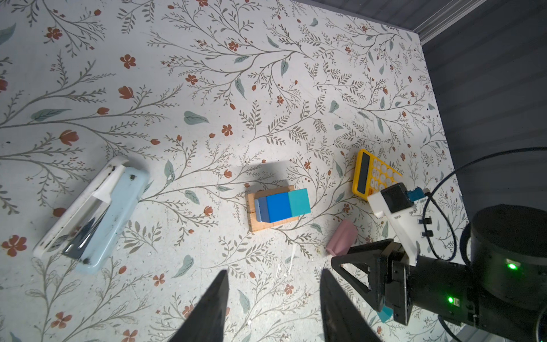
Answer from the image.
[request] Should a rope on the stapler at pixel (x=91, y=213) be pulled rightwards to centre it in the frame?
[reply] yes
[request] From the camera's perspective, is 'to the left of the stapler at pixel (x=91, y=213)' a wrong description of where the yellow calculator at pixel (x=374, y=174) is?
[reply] yes
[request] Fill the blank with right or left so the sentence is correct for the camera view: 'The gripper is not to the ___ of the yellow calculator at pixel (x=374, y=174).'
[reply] right
